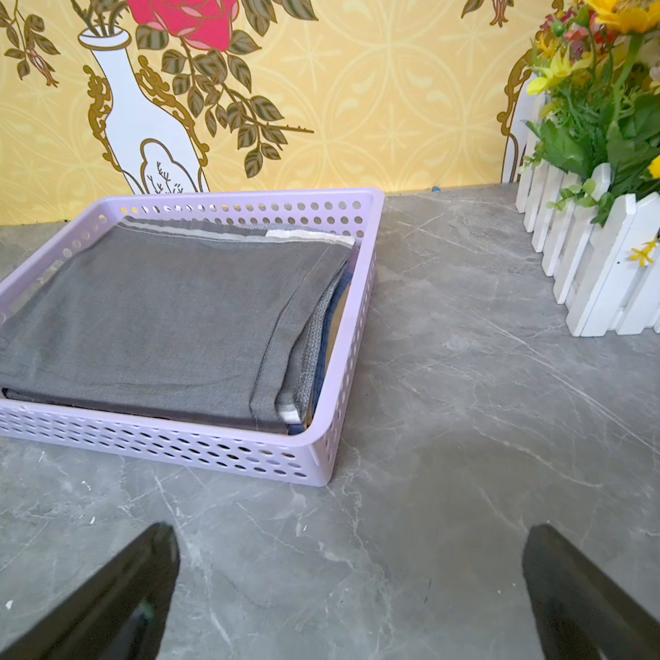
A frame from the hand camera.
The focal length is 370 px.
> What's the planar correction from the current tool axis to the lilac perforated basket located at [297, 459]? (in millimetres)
The gripper should go 29 millimetres to the left and 81 millimetres down.
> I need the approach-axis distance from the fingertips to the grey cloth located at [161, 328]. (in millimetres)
Looks like 206 millimetres.
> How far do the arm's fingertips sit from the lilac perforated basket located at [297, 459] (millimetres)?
My estimate: 140 millimetres.
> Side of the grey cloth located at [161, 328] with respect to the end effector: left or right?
My answer: left.
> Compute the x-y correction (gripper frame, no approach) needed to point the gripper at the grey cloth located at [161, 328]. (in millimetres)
To line the gripper up with the grey cloth located at [161, 328] in its own frame, it should move 147 millimetres to the left and 44 millimetres down.
